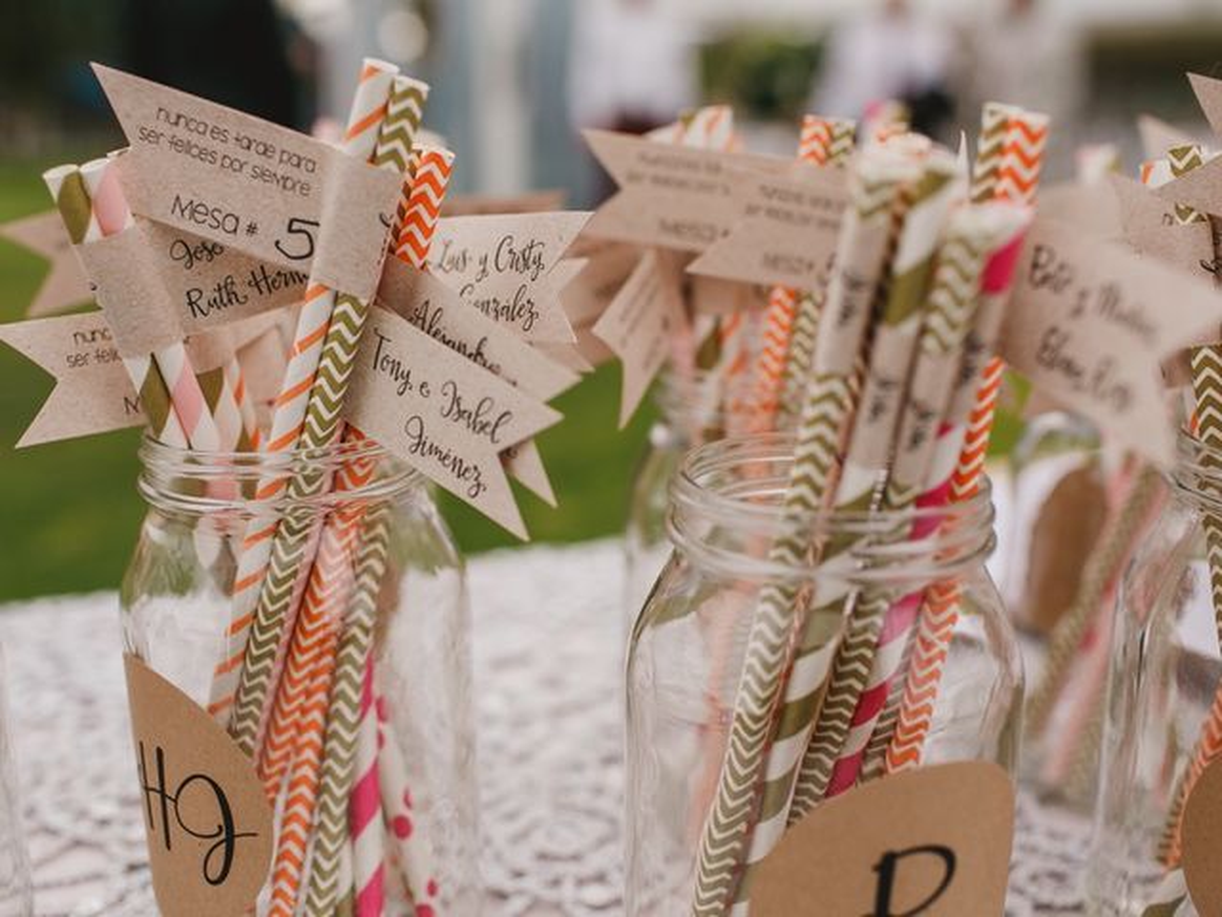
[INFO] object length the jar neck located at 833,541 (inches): 3
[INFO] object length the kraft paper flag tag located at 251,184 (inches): 3
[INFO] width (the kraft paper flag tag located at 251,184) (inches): 1
